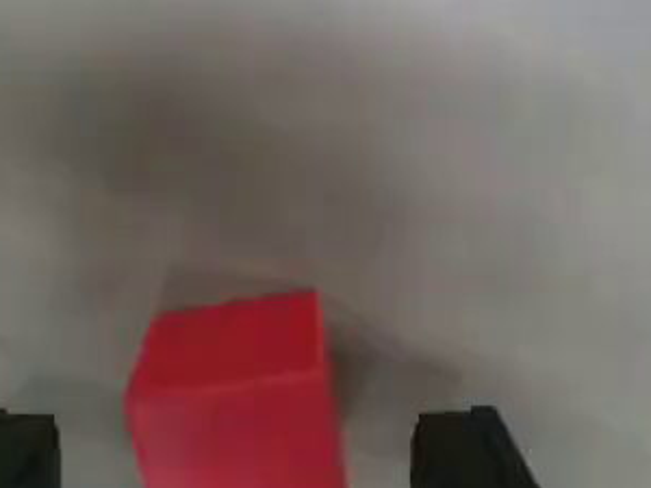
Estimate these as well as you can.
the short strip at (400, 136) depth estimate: not in view
